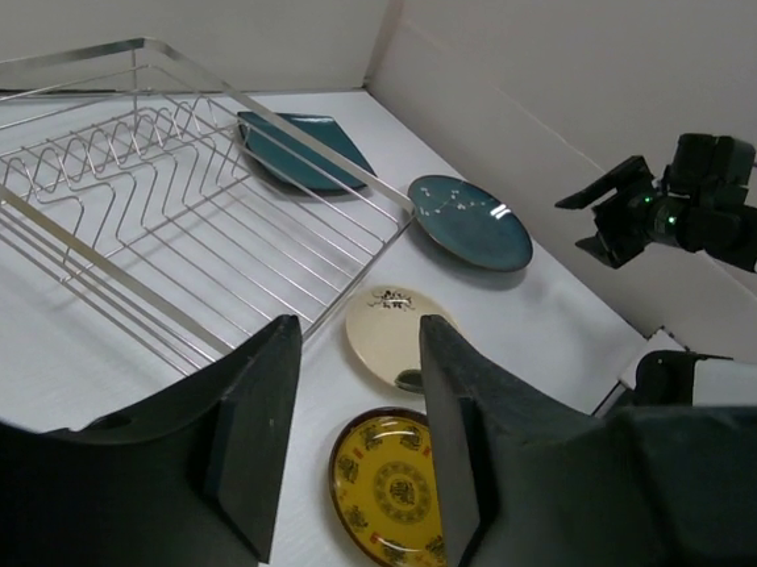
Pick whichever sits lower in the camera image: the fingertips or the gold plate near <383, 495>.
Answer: The gold plate near <383, 495>.
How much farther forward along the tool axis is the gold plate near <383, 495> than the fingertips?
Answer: About 4.2 cm.
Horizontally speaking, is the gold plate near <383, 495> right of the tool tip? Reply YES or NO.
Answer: YES.
